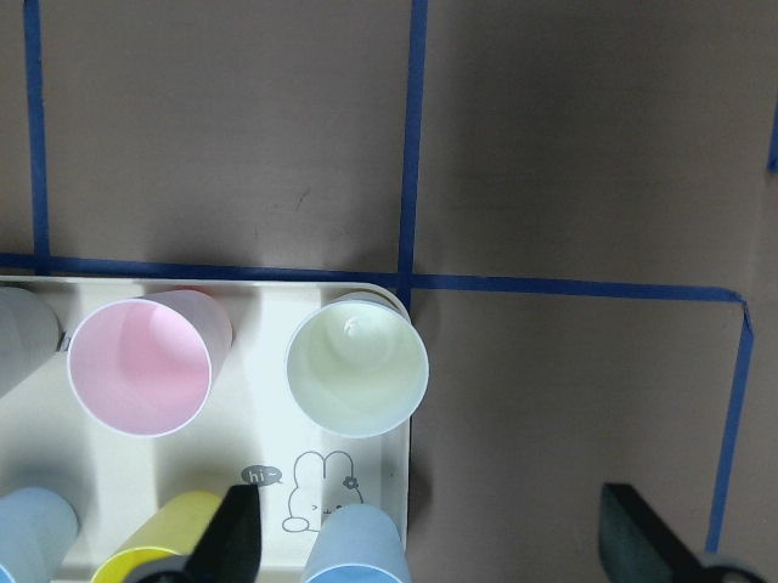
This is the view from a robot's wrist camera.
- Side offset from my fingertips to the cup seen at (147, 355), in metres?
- 0.170 metres left.
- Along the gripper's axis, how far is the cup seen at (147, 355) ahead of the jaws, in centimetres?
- Approximately 19.9 centimetres.
